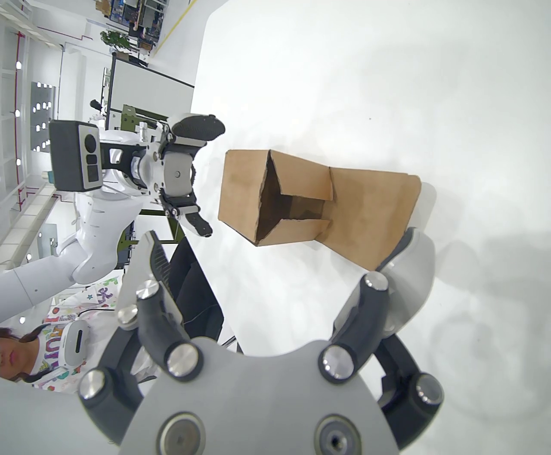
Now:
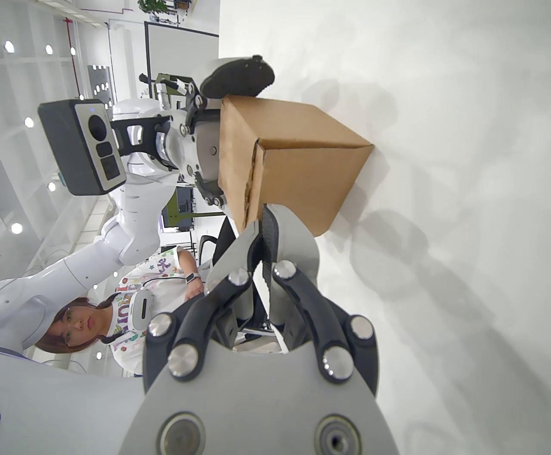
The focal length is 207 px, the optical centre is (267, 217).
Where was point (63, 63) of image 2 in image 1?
[5, 75]
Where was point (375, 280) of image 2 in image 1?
[310, 251]
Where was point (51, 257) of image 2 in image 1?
out of view
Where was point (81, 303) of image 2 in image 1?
[3, 334]
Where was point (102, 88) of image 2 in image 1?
[43, 106]
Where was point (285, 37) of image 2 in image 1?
[255, 107]
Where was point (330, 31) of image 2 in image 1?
[285, 112]
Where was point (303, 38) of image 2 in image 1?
[268, 111]
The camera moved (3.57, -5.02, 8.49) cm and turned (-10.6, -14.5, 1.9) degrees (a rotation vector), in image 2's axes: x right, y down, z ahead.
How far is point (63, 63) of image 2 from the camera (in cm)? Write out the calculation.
In image 1: (5, 75)
Lens distortion: too large to triangulate
Estimated depth ≈ 472.9 cm
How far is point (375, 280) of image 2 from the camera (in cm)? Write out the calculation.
In image 1: (310, 251)
Lens distortion: small
With the camera's turn undone = (310, 251) rotated by (10.6, 14.5, -1.9) degrees = (369, 211)
Shift in y = 211 - 280 = -69 px
Pixels from centre = 211 - 217 = -6 px
Depth = (focal length × move down - pixels from centre × move ahead) / shift = (207 × (-5.02) - (-6) × 8.49) / (-69) = (-1039.14 - (-50.94)) / (-69) = -988.2 / (-69) = 14.3 cm
